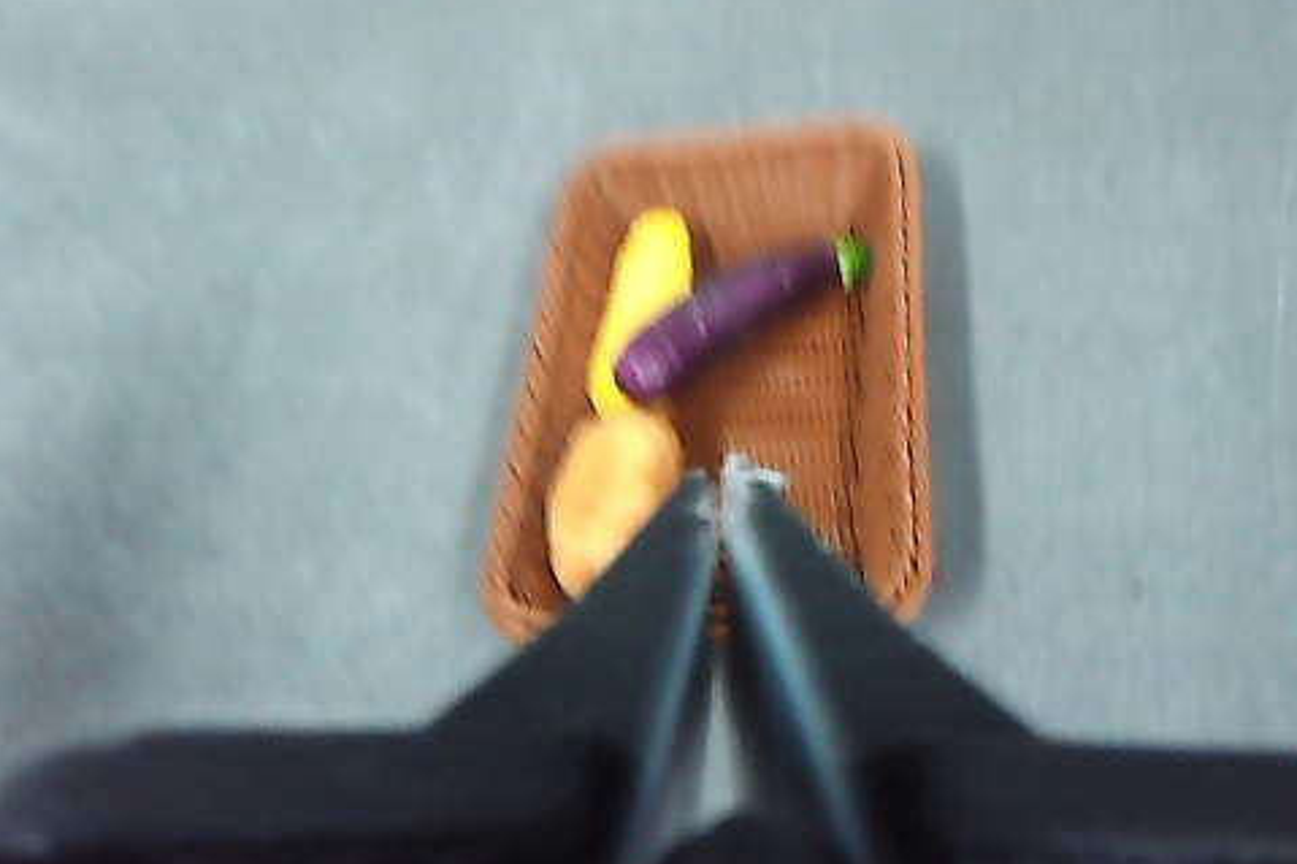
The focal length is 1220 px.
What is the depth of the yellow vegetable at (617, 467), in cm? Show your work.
True size ≈ 7.7 cm
Edges: (547, 550), (661, 416)
Apparent size = √((661 − 547)² + (550 − 416)²) = 176 px
Depth = focal length × true size ÷ apparent size = 1220 × 7.7 ÷ 176 = 53.4 cm
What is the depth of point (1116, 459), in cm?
57.2
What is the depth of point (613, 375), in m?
0.554
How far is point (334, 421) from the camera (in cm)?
66.4
